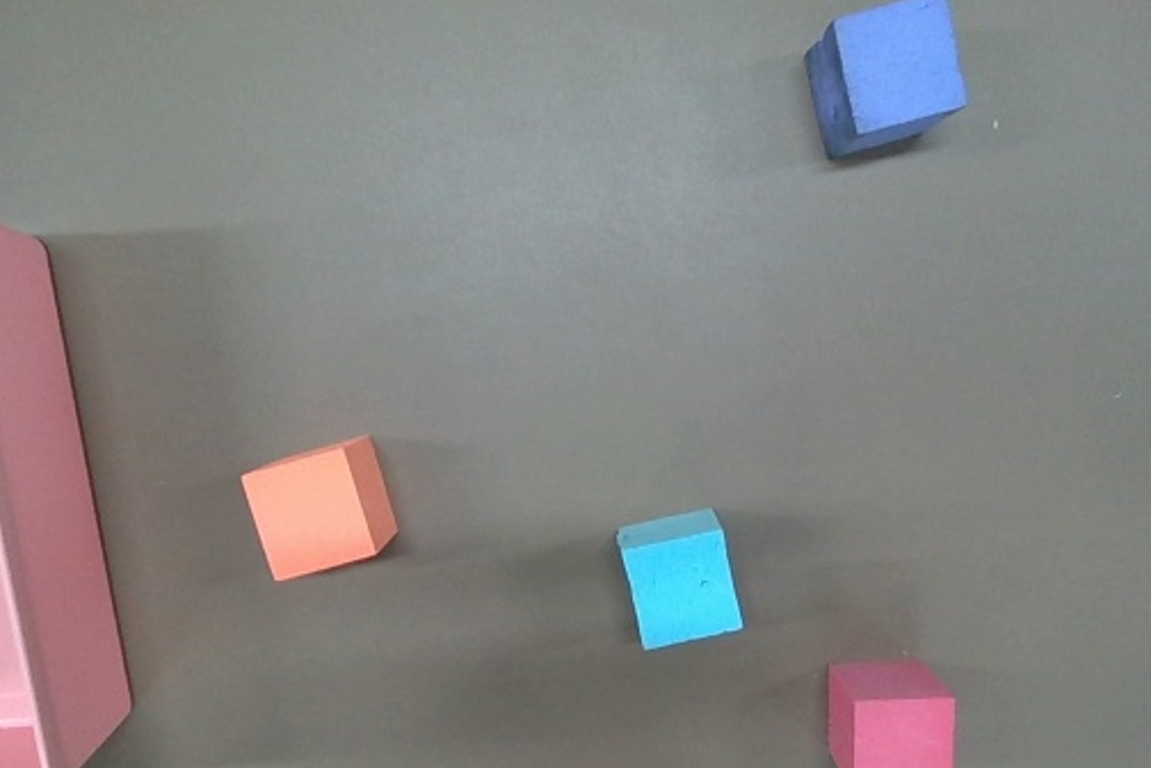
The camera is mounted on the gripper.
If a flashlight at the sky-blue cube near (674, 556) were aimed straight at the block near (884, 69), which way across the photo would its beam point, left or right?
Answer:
Right.
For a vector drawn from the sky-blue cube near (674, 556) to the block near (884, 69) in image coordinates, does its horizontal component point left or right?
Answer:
Right.
